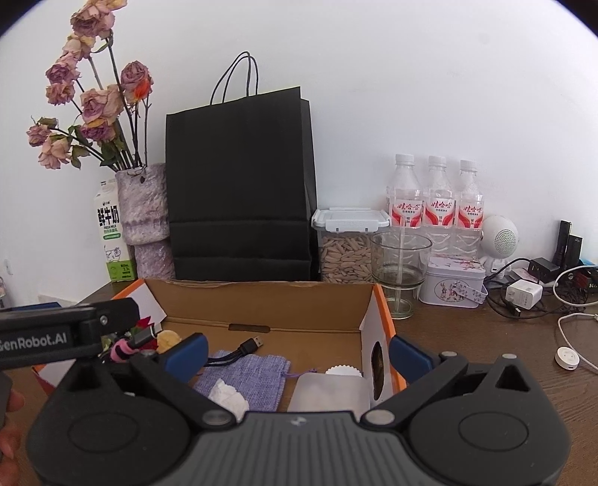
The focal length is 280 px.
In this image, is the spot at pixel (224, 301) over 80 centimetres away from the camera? No
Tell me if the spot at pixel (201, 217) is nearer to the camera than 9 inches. No
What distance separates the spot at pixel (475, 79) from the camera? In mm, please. Along the camera's viewing axis, the spot at pixel (475, 79) is 356 millimetres out.
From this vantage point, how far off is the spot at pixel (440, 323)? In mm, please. In this image, the depth of the spot at pixel (440, 323) is roughly 353 millimetres.
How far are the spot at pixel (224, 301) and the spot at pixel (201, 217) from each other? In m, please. Straight-line distance, the spot at pixel (224, 301) to the spot at pixel (201, 217): 0.169 metres.
